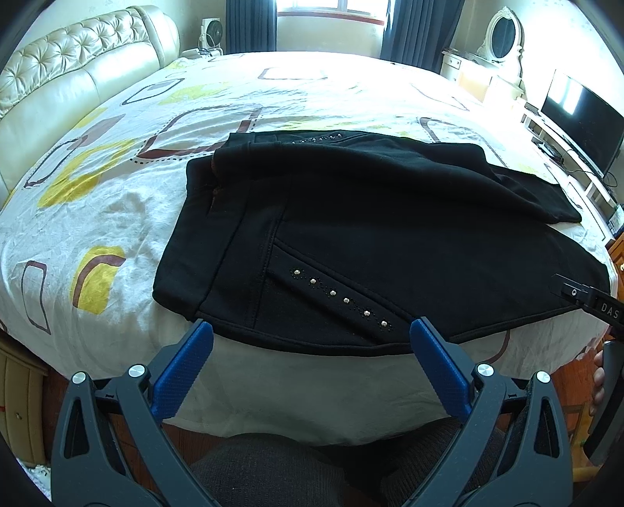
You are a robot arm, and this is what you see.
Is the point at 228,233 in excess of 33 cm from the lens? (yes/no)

no

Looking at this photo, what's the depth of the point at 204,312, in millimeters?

166 mm

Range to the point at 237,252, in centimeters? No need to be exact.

20 cm

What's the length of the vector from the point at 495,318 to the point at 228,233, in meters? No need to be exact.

0.28 m

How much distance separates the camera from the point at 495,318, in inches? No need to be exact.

7 in

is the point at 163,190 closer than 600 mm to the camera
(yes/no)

yes

